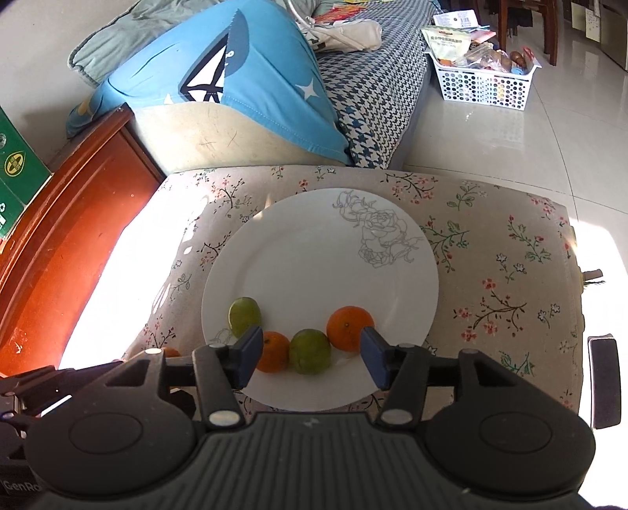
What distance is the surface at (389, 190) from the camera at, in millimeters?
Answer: 280
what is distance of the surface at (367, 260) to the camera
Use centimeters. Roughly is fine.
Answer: 24
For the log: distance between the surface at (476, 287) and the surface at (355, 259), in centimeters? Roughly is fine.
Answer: 10
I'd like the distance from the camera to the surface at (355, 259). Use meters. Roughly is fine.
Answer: 0.25
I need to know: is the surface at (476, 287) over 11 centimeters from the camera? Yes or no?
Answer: yes
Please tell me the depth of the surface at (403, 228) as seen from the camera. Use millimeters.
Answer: 238
